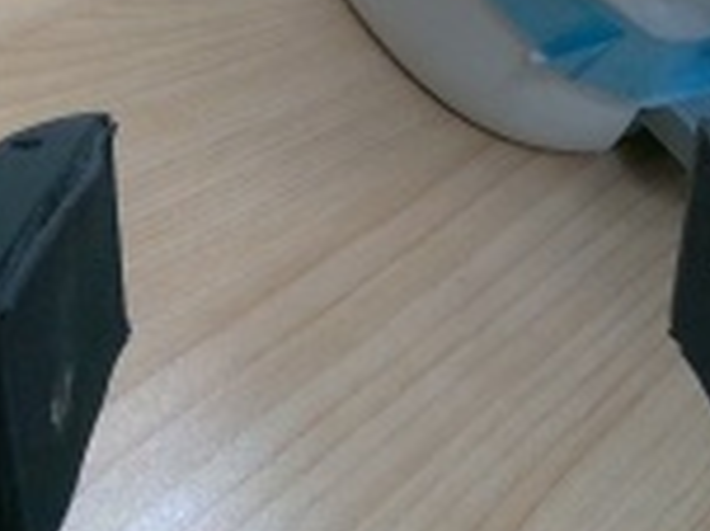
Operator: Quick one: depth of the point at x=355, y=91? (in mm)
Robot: About 288 millimeters.
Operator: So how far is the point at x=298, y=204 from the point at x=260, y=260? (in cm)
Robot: About 2.1 centimeters.
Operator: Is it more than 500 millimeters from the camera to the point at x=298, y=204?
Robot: No.
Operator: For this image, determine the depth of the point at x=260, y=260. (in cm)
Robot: About 24.4 centimeters.
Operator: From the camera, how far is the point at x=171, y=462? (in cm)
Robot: About 20.7 centimeters.
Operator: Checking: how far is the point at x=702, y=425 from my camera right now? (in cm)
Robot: About 24.1 centimeters.
